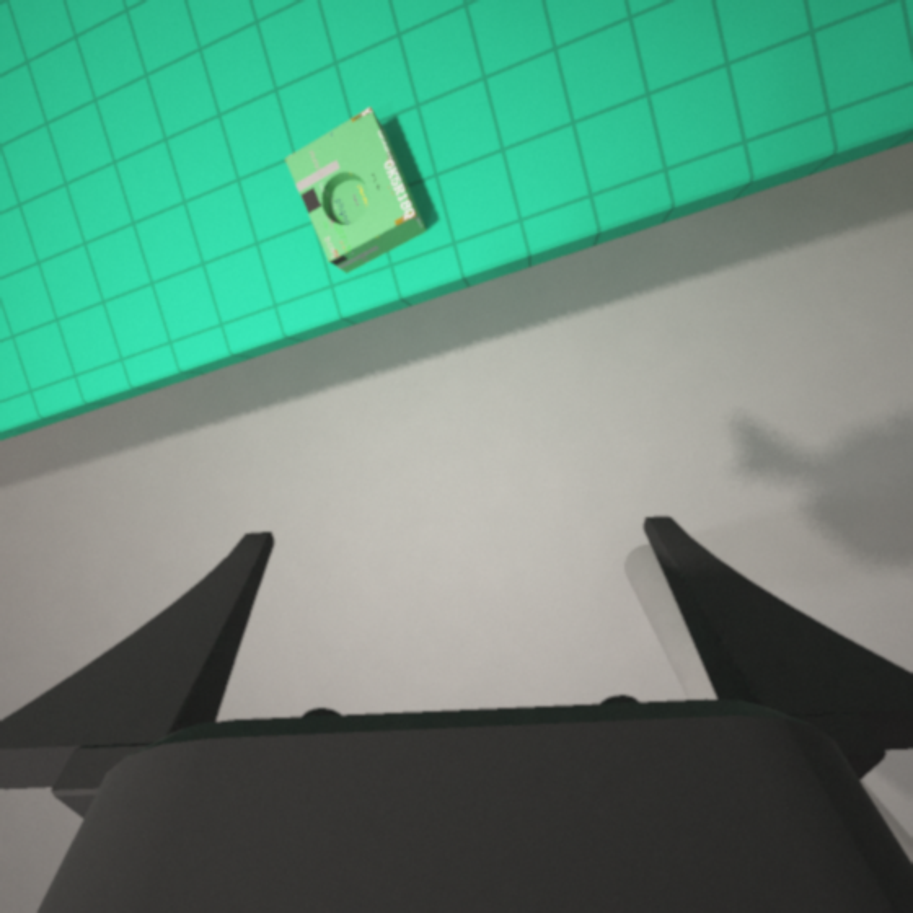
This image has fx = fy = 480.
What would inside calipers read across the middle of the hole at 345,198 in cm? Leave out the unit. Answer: 2.8
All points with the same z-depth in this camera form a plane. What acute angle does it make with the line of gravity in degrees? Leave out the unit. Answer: 78
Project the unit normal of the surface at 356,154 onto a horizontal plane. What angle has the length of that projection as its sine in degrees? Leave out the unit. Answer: 0
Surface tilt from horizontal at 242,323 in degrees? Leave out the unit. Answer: 0
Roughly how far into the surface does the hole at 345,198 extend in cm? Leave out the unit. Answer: 1.0
